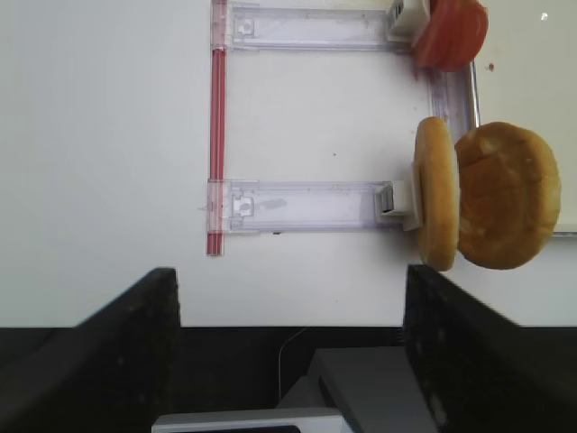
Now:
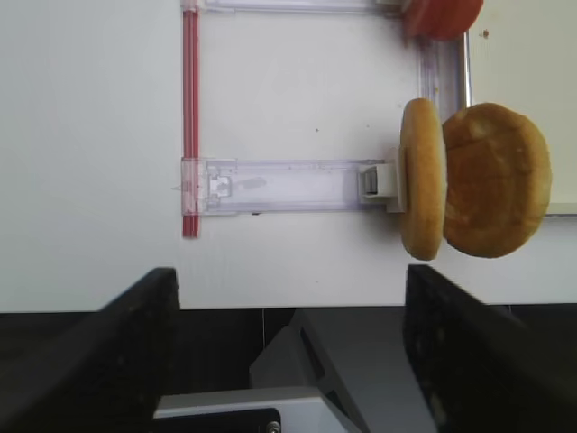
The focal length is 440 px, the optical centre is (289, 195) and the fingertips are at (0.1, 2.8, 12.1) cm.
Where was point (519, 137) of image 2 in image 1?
[527, 148]
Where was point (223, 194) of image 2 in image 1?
[245, 213]
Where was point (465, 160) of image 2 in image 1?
[477, 175]
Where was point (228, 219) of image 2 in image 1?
[250, 238]
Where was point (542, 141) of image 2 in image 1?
[549, 151]
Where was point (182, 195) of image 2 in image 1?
[207, 214]
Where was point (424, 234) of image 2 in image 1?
[439, 239]
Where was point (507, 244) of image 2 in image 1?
[522, 252]
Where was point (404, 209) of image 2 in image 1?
[420, 223]
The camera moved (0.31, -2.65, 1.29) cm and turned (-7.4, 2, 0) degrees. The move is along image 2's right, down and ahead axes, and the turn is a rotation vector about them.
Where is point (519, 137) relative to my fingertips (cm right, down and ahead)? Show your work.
Same point in image 1: (527, 148)
Lens distortion: small
Corrected for the turn = (527, 148) rotated by (7.4, -2, 0) degrees = (513, 91)
Shift in y = 91 − 137 = -46 px
Pixels from centre = 91 − 195 = -104 px
Depth = (focal length × move down − pixels from centre × move ahead) ÷ shift = (440 × (-2.65) − (-104) × 1.29) ÷ (-46) = (-1166 − (-134.16)) ÷ (-46) = -1031.84 ÷ (-46) = 22.4 cm
Right of the camera = (x − centre x) × depth ÷ focal length = (519 − 289) × 22.4 ÷ 440 = 11.7 cm
Down from the camera = (y − centre y) × depth ÷ focal length = (137 − 195) × 22.4 ÷ 440 = -3.0 cm
Offset = (right, down, depth) − fingertips = (11.7, -3.0, 22.4) − (0.1, 2.8, 12.1) = (11.6, -5.8, 10.3) cm
Between the fingers? no
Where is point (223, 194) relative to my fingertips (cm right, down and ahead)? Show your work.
Same point in image 1: (245, 213)
Lens distortion: small
Corrected for the turn = (245, 213) rotated by (7.4, -2, 0) degrees = (229, 156)
Shift in y = 156 − 194 = -38 px
Pixels from centre = 156 − 195 = -39 px
Depth = (focal length × move down − pixels from centre × move ahead) ÷ shift = (440 × (-2.65) − (-39) × 1.29) ÷ (-38) = (-1166 − (-50.31)) ÷ (-38) = -1115.69 ÷ (-38) = 29.4 cm
Right of the camera = (x − centre x) × depth ÷ focal length = (223 − 289) × 29.4 ÷ 440 = -4.4 cm
Down from the camera = (y − centre y) × depth ÷ focal length = (194 − 195) × 29.4 ÷ 440 = -0.1 cm
Offset = (right, down, depth) − fingertips = (-4.4, -0.1, 29.4) − (0.1, 2.8, 12.1) = (-4.5, -2.9, 17.3) cm
Between the fingers? no
